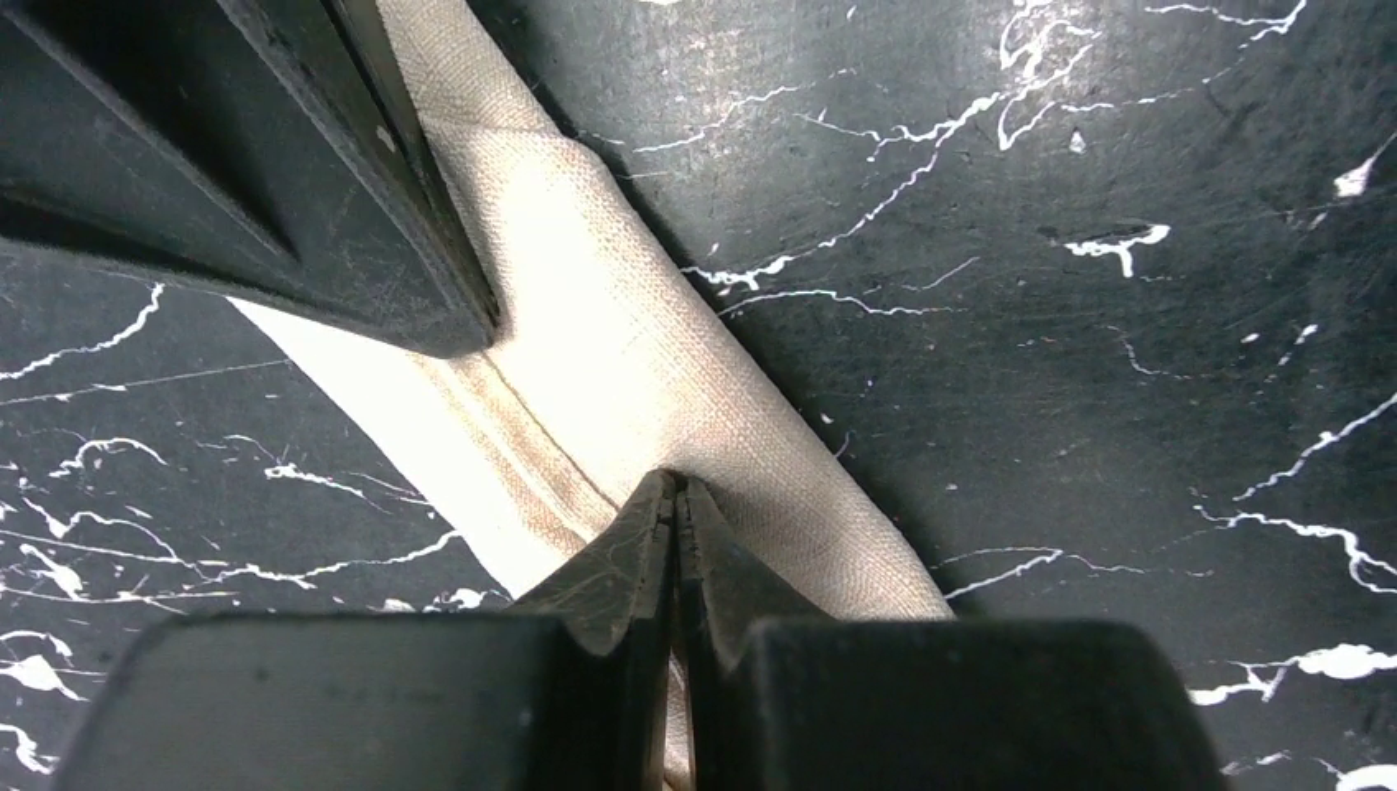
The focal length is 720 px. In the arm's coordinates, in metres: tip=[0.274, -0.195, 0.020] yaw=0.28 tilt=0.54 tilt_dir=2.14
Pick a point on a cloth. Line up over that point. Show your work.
Cloth: at (613, 391)
Going straight down, the gripper lands at: (680, 470)
Gap right in the picture: about -0.012 m
Gap up in the picture: about 0.021 m
Picture right, in the arm's axes = (cos(yaw), sin(yaw)) = (cos(0.28), sin(0.28)) = (0.961, 0.276)
Picture up, in the arm's axes = (-sin(yaw), cos(yaw)) = (-0.276, 0.961)
Move = gap right * picture right + gap up * picture up = -0.012 * (0.961, 0.276) + 0.021 * (-0.276, 0.961) = (-0.017, 0.017) m
Goal = tip + move = (0.274, -0.195) + (-0.017, 0.017) = (0.257, -0.178) m
Length of the move = sqrt((-0.017)^2 + 0.017^2) = 0.024 m
Lined up before moving (within 0.02 m)? 0.024 >= 0.02, so no
